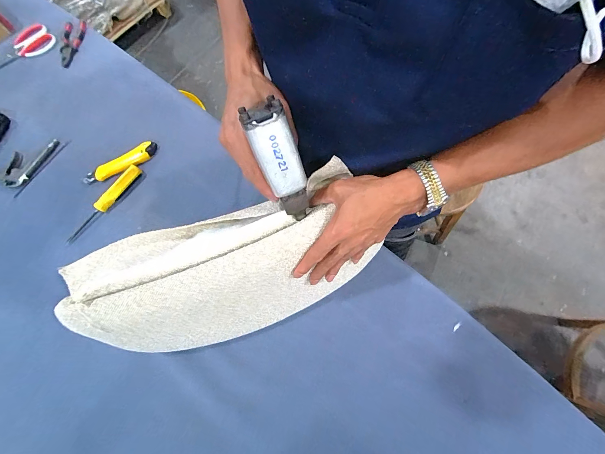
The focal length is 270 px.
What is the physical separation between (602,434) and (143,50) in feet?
7.53

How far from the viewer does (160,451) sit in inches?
17.26

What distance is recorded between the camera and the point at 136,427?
0.46 meters

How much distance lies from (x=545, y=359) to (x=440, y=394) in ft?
3.14

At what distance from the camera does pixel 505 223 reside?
4.110 feet

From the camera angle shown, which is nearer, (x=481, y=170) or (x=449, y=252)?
(x=481, y=170)

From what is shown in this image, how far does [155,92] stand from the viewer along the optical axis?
67.7cm

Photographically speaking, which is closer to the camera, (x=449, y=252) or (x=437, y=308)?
(x=437, y=308)

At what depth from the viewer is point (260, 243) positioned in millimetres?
326

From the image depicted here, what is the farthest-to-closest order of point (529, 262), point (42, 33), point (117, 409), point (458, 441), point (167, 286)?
1. point (529, 262)
2. point (42, 33)
3. point (117, 409)
4. point (458, 441)
5. point (167, 286)

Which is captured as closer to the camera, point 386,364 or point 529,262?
point 386,364

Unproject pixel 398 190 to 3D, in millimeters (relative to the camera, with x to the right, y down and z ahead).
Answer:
(103, -39, 295)

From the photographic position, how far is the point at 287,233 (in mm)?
329

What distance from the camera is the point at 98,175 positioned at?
0.58 meters

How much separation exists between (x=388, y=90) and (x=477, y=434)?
1.611 ft

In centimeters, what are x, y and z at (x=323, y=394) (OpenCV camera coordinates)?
(3.4, 26.6, 43.6)

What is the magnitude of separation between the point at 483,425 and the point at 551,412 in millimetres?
113

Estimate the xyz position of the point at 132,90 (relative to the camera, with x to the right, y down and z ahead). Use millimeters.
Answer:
(-427, -344, 690)

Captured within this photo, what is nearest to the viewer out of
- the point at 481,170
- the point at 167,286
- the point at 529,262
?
the point at 481,170

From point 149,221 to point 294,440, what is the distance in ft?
1.54

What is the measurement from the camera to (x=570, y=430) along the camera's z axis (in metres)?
0.41

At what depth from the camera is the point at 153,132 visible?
0.63 metres

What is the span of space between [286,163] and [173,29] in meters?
2.05
